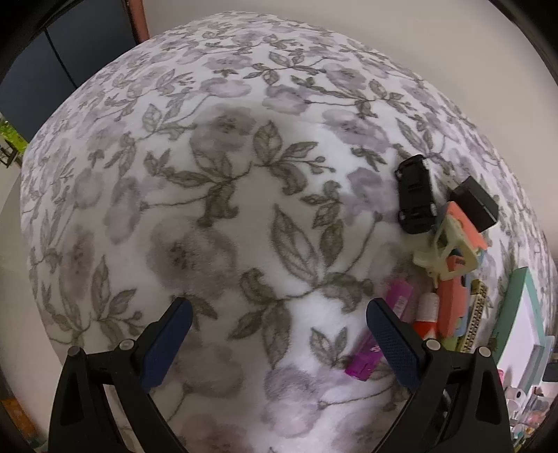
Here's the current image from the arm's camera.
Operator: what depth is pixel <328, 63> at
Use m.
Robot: 0.231 meters.
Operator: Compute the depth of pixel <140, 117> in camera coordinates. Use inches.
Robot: 7.3 inches.
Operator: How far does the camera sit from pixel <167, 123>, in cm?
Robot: 18.2 centimeters.
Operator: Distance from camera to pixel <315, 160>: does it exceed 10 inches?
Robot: Nope.
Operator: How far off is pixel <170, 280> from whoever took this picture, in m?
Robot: 0.140 meters.
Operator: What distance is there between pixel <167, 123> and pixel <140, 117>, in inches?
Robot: 2.1 inches.
